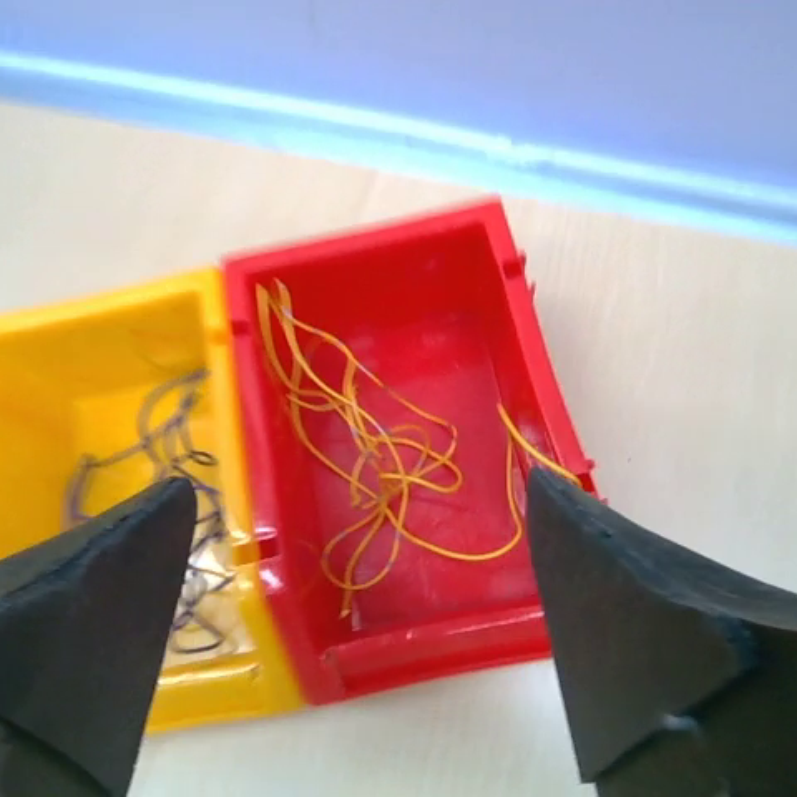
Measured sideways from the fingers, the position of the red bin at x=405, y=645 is 1.4 cm right.
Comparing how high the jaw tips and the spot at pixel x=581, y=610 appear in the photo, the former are higher.
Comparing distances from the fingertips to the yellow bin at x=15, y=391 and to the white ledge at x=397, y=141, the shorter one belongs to the yellow bin.
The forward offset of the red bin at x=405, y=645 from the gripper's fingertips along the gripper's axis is 0.6 cm.
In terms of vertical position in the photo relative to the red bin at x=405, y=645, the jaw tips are further up.
